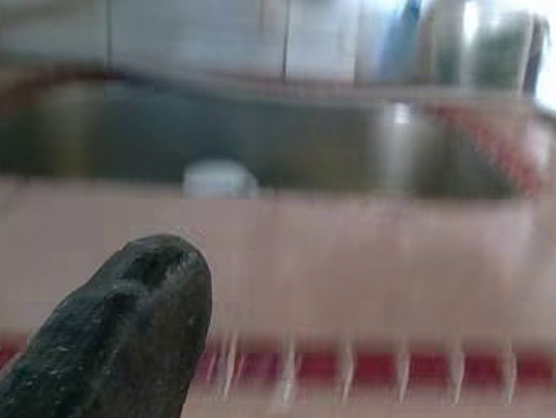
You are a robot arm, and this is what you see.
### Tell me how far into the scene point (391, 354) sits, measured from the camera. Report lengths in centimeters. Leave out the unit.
23.4

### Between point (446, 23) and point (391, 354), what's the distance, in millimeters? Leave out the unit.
477

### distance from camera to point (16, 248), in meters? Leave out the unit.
0.299

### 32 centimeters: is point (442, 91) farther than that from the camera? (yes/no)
Yes.

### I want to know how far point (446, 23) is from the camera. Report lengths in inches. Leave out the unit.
24.6

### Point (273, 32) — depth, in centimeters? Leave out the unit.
72.4

